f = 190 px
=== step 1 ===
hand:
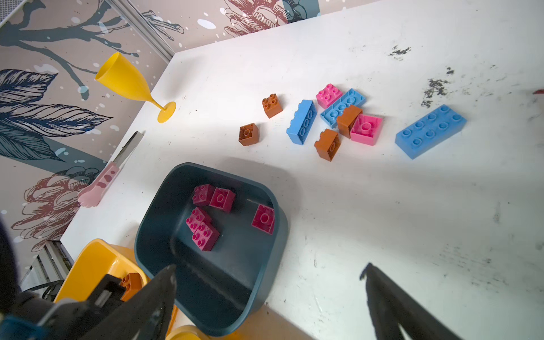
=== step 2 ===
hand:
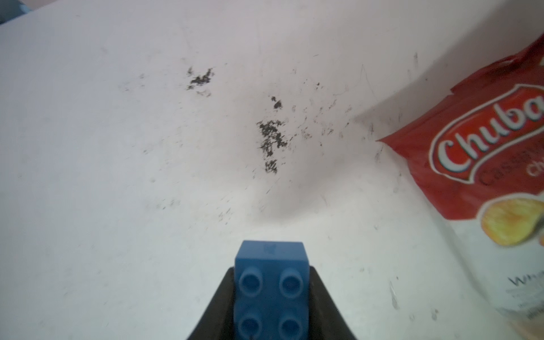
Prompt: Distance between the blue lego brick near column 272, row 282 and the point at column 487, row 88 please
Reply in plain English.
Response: Straight line: 180 mm.

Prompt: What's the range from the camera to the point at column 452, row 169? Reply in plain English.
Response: Roughly 120 mm.

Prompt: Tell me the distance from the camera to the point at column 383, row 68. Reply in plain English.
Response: Its depth is about 174 mm.

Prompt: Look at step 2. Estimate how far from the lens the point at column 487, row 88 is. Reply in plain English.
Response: Depth: 129 mm.

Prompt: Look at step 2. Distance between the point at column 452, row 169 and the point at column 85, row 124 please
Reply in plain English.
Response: Around 319 mm, point to point.

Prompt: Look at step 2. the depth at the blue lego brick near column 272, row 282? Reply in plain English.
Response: It's about 75 mm away.

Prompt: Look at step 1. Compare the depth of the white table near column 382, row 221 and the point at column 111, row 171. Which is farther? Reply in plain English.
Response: The point at column 111, row 171 sits farther back.

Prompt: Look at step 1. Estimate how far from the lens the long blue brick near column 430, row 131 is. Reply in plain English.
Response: That's 226 mm.

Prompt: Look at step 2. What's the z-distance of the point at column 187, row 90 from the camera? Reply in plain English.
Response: Roughly 190 mm.

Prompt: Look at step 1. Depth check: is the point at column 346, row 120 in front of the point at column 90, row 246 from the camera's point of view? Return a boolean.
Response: true

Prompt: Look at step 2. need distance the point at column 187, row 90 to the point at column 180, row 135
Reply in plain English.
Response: It comes to 43 mm.

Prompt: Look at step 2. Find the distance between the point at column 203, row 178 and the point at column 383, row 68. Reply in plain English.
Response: About 191 mm.

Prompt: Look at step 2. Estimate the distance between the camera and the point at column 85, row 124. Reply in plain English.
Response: That's 198 mm.

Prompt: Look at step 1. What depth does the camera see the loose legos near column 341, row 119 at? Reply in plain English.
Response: Estimated at 276 mm.

